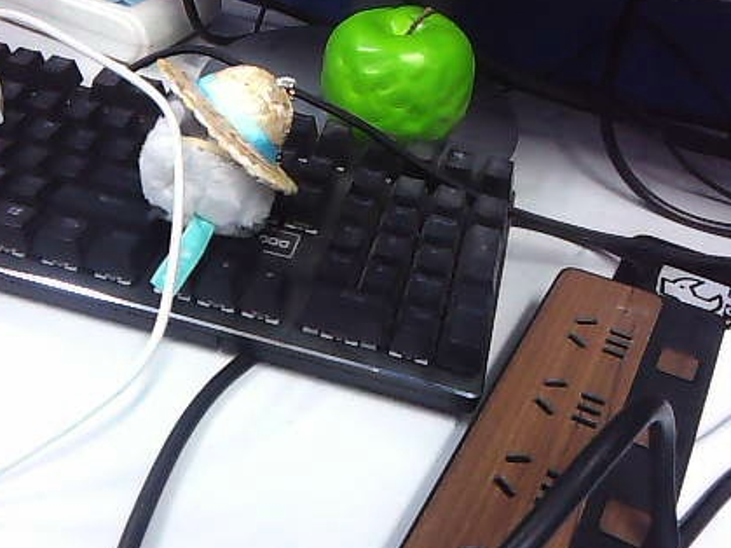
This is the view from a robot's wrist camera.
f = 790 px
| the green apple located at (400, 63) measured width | 0.08 m |
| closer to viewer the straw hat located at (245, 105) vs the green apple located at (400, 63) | the straw hat |
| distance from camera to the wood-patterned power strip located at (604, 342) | 0.32 m |
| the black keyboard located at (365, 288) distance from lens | 0.32 m |
